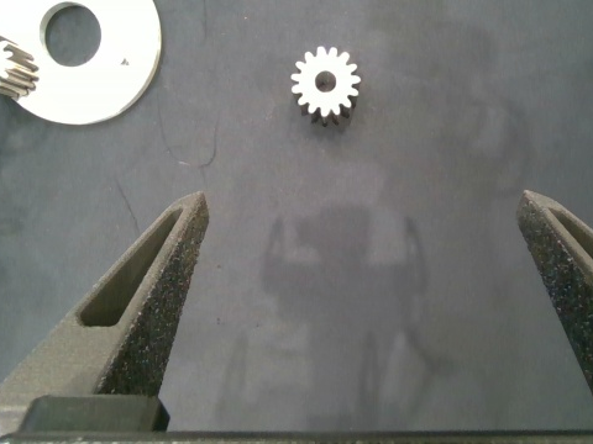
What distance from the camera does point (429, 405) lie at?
319 mm

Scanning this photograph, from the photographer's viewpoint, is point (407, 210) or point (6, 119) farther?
point (6, 119)

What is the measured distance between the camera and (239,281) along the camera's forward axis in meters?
0.330

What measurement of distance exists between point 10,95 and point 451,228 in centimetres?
35.7

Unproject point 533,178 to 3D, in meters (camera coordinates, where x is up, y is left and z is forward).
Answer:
(0.035, -0.187, 0.303)

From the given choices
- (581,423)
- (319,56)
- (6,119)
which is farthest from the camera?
(6,119)

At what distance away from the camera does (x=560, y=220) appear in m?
0.106

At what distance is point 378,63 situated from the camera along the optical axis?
311 millimetres

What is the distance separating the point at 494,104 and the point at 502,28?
0.059m

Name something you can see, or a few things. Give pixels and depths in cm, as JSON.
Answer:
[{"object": "larger gear", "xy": [325, 84], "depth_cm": 30.9}]

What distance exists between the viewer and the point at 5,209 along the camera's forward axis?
347mm

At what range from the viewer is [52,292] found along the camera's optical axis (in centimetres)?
34.7

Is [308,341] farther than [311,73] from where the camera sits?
Yes

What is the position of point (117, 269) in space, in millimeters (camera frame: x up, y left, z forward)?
(-11, 41, 95)

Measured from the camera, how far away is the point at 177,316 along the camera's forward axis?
106 mm

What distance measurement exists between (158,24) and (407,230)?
0.254 meters

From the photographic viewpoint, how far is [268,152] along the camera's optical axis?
0.323m

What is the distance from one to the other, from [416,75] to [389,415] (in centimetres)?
27.5
